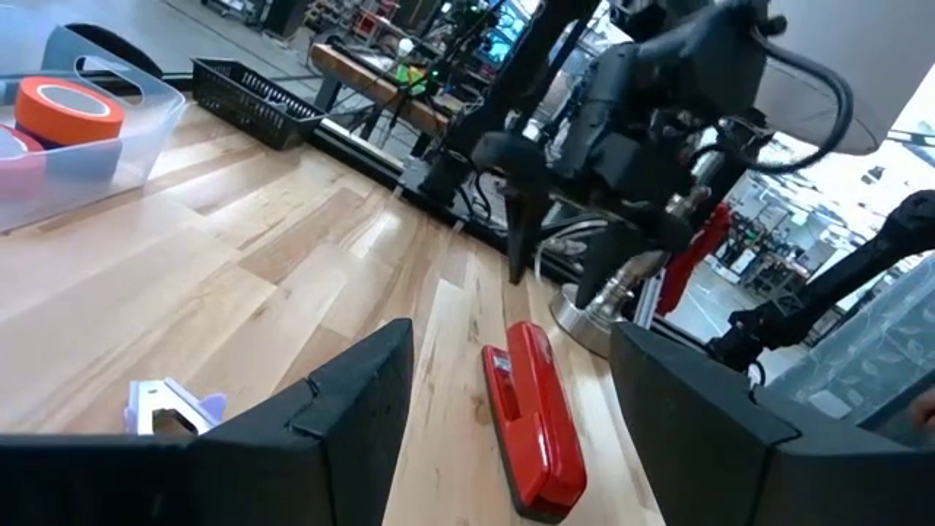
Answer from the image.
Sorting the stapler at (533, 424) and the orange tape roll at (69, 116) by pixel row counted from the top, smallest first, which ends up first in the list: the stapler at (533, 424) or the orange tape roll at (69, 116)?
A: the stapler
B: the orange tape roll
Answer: B
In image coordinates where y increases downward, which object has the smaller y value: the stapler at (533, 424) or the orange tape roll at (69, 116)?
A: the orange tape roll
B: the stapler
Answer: A
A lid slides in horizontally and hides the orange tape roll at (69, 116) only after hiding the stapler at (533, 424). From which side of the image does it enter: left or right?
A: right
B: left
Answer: A
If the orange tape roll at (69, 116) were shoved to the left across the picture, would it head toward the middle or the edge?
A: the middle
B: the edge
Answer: B
